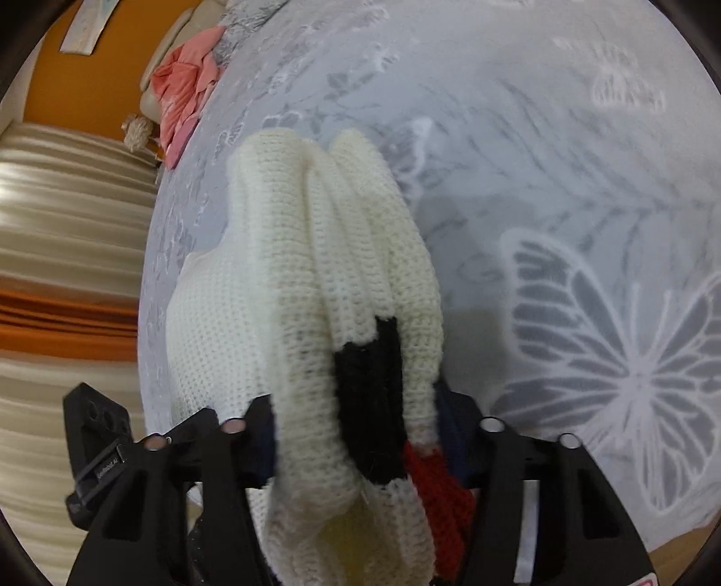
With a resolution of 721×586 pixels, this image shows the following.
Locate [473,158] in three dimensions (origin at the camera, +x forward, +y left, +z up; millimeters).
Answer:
(122, -58, 75)

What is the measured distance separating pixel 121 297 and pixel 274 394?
176.8 cm

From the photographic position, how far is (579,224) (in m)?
0.088

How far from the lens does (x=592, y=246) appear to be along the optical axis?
84mm

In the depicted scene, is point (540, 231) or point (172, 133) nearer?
point (540, 231)

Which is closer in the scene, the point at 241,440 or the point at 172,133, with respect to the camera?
the point at 241,440

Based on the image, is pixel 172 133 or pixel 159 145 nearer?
pixel 172 133

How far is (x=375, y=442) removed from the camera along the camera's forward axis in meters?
0.084

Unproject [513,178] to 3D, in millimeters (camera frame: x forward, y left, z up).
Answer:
(108, -72, 59)

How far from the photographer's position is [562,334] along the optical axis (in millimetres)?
90

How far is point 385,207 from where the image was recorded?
0.117m

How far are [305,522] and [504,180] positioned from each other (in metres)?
0.168

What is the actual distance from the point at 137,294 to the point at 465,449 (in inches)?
72.73

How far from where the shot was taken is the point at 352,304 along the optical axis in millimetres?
94

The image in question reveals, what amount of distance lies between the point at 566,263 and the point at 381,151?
0.129m

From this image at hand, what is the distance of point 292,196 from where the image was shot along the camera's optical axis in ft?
0.335

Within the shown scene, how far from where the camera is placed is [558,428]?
84mm

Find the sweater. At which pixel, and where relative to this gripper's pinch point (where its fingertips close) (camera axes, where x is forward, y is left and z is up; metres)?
(289, 253), offset (-0.035, 0.027, 0.054)

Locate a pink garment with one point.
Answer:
(184,89)
